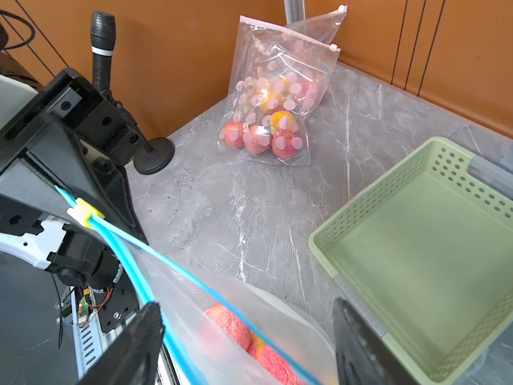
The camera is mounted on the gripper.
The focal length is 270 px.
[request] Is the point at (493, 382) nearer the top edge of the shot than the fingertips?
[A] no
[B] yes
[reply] [A] no
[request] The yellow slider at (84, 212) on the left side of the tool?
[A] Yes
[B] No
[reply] [A] Yes
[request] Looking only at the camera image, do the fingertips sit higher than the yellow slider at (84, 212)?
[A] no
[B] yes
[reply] [A] no
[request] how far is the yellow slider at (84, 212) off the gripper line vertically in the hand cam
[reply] up by 0.7 cm
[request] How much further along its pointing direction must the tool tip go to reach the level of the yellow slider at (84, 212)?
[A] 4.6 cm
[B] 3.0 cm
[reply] [A] 4.6 cm
